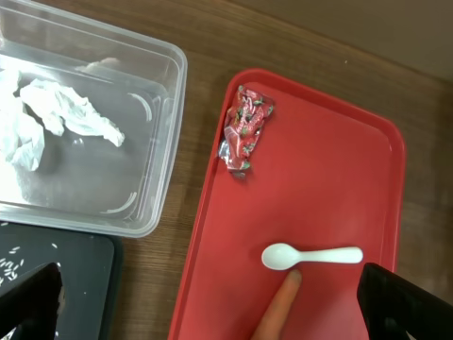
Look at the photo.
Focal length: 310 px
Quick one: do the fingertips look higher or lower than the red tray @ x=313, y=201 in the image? Lower.
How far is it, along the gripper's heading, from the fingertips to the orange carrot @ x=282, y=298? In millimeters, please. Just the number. 195
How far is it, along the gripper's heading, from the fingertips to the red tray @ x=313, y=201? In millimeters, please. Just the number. 294
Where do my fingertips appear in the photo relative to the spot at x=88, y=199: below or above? Below.
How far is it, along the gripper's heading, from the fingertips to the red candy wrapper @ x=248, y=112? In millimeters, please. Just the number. 325
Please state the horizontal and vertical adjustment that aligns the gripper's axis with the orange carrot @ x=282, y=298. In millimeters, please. right by 86 / down by 233
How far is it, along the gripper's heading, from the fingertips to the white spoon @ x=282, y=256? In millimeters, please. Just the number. 229
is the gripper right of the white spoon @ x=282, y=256 No.
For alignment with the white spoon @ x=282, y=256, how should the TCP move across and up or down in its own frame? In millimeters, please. right by 88 / down by 195
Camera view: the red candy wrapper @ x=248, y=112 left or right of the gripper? right
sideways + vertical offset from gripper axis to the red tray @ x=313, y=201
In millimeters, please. right by 141 / down by 155
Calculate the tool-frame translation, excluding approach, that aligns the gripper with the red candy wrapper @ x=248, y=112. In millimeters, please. right by 47 / down by 37
